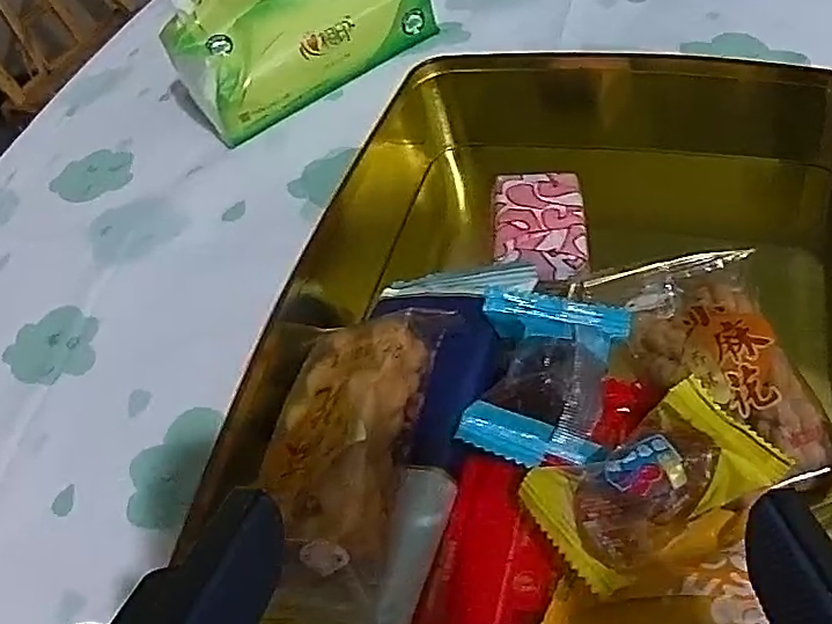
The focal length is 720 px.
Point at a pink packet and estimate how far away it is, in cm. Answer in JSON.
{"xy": [539, 224], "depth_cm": 24.0}
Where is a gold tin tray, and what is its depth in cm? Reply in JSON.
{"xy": [693, 155], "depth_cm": 28.3}
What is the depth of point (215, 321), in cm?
27.2
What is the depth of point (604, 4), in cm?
38.4
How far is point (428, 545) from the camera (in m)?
0.18
